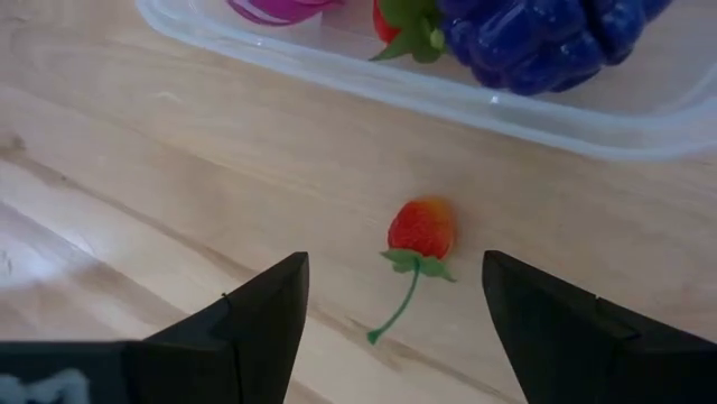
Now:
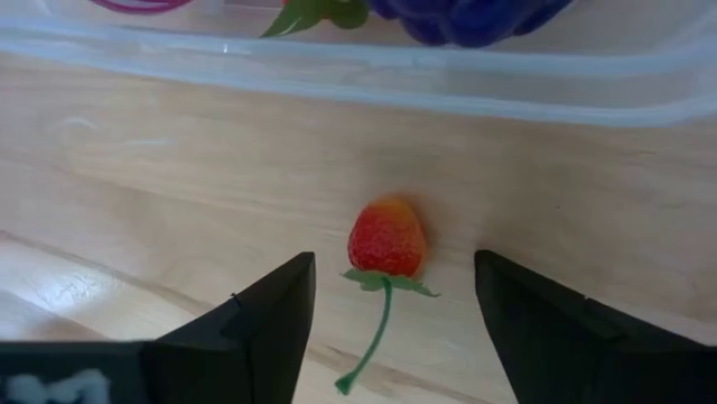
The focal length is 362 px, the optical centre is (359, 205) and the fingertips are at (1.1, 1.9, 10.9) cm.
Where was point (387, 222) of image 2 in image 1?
[426, 215]
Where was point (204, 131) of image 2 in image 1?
[277, 121]
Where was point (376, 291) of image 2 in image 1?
[405, 273]
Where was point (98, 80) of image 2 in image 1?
[195, 65]
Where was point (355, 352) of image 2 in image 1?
[373, 326]
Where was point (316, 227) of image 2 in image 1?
[359, 213]
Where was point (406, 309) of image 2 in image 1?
[425, 291]
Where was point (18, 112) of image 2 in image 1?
[114, 80]
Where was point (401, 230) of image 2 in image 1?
[437, 223]
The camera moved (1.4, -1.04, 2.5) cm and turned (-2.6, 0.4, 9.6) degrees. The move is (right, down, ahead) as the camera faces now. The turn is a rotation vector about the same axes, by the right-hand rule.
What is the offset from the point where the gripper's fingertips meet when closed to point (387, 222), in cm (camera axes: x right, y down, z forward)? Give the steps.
In image 1: (426, 215)
Lens distortion: small
With the camera's turn undone = (426, 215) rotated by (2.6, -0.4, -9.6) degrees = (423, 188)
Parallax in x = 423 - 387 = 36 px
Pixels from centre = 423 - 359 = 64 px
Depth = (focal length * move right - pixels from centre * move ahead) / parallax = (362 * 1.4 - 64 * 2.5) / 36 = (506.8 - 160) / 36 = 346.8 / 36 = 9.6 cm
Right of the camera = (x - centre x) * depth / focal length = (387 - 359) * 9.6 / 362 = 0.7 cm
Down from the camera = (y - centre y) * depth / focal length = (222 - 205) * 9.6 / 362 = 0.5 cm
Offset = (right, down, depth) - fingertips = (0.7, 0.5, 9.6) - (1.1, 1.9, 10.9) = (-0.4, -1.4, -1.3) cm
Is that point where the fingertips would close? maybe
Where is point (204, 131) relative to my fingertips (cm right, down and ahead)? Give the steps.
In image 1: (277, 121)
Lens distortion: small
With the camera's turn undone = (277, 121) rotated by (2.6, -0.4, -9.6) degrees = (259, 119)
Parallax in x = 259 - 204 = 55 px
Pixels from centre = 259 - 359 = -100 px
Depth = (focal length * move right - pixels from centre * move ahead) / parallax = (362 * 1.4 - (-100) * 2.5) / 55 = (506.8 - (-250)) / 55 = 756.8 / 55 = 13.8 cm
Right of the camera = (x - centre x) * depth / focal length = (204 - 359) * 13.8 / 362 = -5.9 cm
Down from the camera = (y - centre y) * depth / focal length = (131 - 205) * 13.8 / 362 = -2.8 cm
Offset = (right, down, depth) - fingertips = (-5.9, -2.8, 13.8) - (1.1, 1.9, 10.9) = (-7.0, -4.7, 2.9) cm
Is that point where the fingertips would close? no
